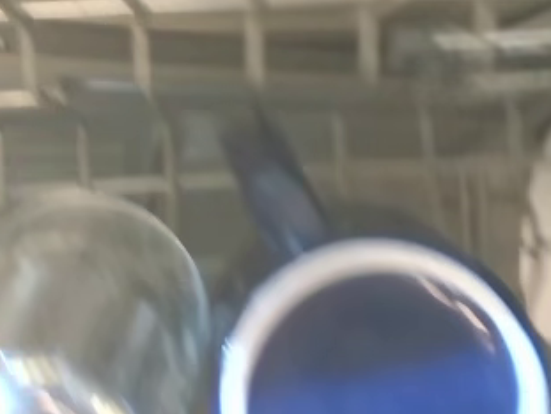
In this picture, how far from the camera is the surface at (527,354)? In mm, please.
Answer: About 295 millimeters.
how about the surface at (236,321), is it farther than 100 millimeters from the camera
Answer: Yes
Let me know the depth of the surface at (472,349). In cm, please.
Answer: Maybe 29.7 centimeters.
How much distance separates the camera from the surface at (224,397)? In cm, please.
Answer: Maybe 29.3 centimeters.
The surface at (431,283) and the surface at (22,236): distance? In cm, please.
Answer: About 13.2 centimeters apart.
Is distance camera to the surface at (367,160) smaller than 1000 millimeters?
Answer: Yes
